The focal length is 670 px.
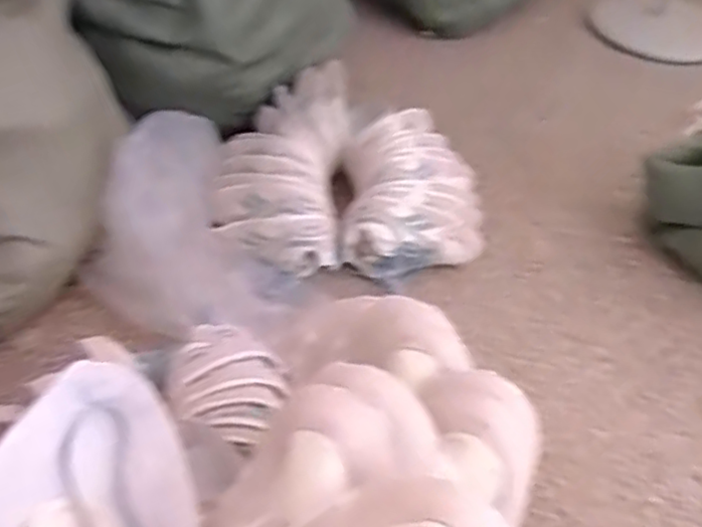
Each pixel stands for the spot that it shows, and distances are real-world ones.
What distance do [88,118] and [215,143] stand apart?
0.857 ft

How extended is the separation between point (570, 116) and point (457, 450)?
1.272m

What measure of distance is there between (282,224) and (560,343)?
48.9 cm

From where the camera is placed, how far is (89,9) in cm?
108.2

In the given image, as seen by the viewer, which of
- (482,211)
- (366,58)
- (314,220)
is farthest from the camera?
(366,58)

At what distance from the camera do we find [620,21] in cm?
171.1

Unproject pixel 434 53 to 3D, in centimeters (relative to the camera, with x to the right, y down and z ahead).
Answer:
(19.5, -48.8, 156.6)

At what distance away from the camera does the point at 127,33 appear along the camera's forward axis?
1.070 metres

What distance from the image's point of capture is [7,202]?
3.166 feet

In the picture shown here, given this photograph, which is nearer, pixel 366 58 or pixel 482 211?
pixel 482 211

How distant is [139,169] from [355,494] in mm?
786

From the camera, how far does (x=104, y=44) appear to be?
3.490 ft

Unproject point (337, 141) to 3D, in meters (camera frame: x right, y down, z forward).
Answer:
(-0.024, -0.220, 1.210)

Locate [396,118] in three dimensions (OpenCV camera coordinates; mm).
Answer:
(82, -261, 1207)

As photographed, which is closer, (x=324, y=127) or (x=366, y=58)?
(x=324, y=127)

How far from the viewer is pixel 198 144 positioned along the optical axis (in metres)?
1.089

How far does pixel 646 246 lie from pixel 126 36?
3.229ft

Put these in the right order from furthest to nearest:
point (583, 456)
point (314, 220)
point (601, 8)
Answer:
point (601, 8)
point (314, 220)
point (583, 456)

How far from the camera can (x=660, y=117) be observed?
1.521 meters

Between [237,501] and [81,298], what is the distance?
0.824 meters

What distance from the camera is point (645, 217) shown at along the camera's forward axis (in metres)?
1.259

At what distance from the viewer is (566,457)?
96.1 centimetres

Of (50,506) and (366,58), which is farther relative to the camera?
(366,58)
